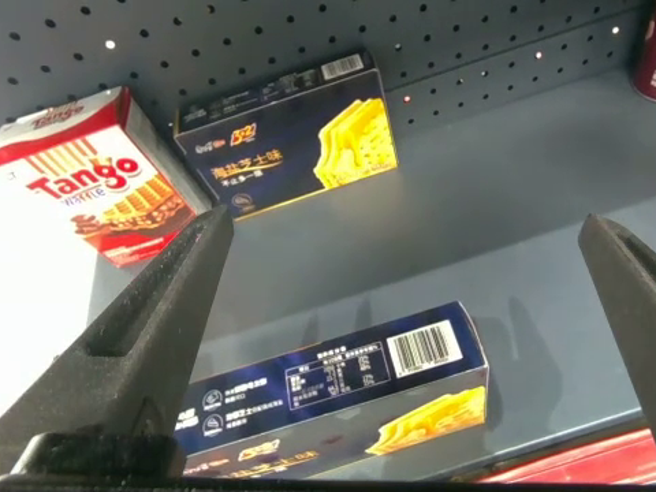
How far away does the spot at pixel (427,371) sit from the point where this was shot?
A. 20.0 cm B. 5.3 cm C. 10.3 cm D. 2.8 cm
-> A. 20.0 cm
How far away does the spot at pixel (435,354) sit from the point where this was shot?
A. 32.7 cm B. 85.4 cm C. 52.8 cm D. 20.2 cm
-> D. 20.2 cm
How far away does the spot at pixel (479,118) sit from the point where this was shot?
A. 78.5 cm B. 43.5 cm
-> B. 43.5 cm
